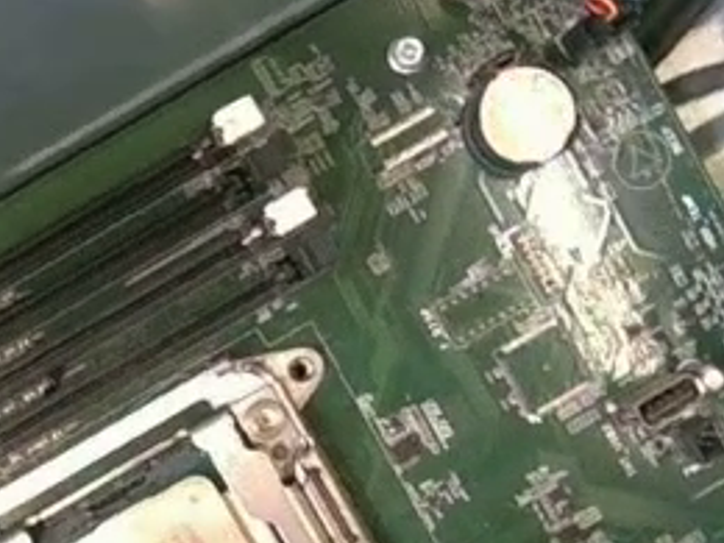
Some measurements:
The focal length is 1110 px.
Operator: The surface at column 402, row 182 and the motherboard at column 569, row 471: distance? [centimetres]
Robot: 7.2cm.
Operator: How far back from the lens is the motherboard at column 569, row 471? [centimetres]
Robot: 24.3cm.
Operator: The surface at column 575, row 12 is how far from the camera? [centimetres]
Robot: 25.1cm.
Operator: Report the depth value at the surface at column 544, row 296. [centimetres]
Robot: 24.5cm.
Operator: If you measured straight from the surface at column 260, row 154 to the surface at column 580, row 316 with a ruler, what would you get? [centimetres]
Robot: 7.8cm.
